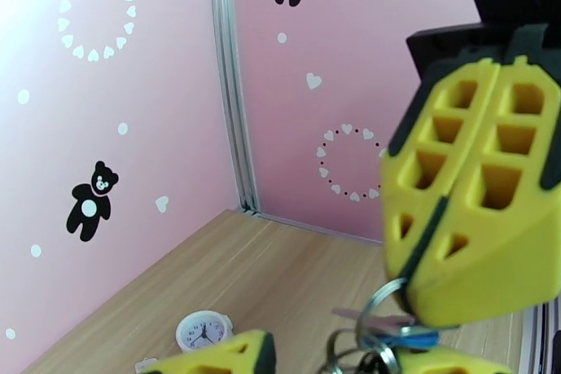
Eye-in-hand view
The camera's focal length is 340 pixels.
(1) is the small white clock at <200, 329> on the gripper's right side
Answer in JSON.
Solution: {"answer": false}
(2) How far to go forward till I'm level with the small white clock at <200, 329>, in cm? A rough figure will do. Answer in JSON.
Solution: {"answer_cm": 23}
